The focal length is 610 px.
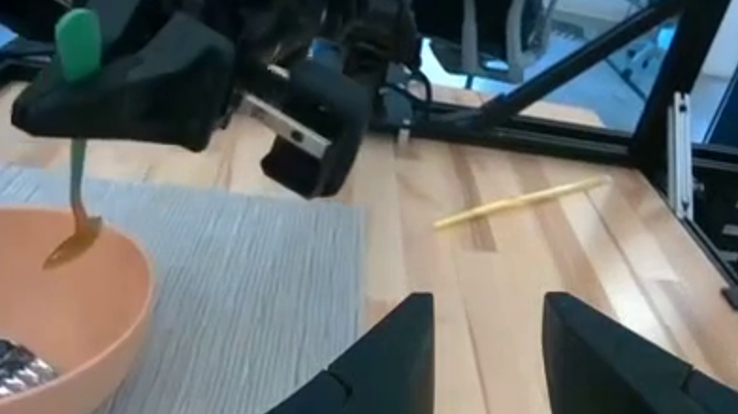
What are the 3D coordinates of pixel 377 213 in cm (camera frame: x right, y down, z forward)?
(0.9, 0.6, 56.4)

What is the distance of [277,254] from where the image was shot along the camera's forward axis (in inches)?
19.34

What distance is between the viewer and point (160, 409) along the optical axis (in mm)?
356

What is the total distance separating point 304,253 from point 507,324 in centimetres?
17.1

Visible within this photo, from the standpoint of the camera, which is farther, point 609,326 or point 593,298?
point 593,298

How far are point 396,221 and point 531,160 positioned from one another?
0.236 m

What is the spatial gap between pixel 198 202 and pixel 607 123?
1.819 ft

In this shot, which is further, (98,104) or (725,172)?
(725,172)

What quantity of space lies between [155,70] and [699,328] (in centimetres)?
46.1

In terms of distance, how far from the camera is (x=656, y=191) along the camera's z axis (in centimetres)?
69.3

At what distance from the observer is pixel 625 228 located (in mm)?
608

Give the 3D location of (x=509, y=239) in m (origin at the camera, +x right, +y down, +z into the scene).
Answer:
(0.131, 0.031, 0.558)

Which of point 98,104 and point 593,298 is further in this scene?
point 593,298

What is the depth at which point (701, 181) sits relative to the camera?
75.2cm

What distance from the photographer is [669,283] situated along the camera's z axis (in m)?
0.535

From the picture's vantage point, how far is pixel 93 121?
0.737 ft

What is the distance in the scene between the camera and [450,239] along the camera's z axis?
1.787ft

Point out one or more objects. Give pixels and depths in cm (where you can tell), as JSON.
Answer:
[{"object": "bowl", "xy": [115, 298], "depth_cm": 35.6}, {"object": "metal fork", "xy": [6, 366], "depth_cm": 32.8}, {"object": "spoon", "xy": [78, 40]}]
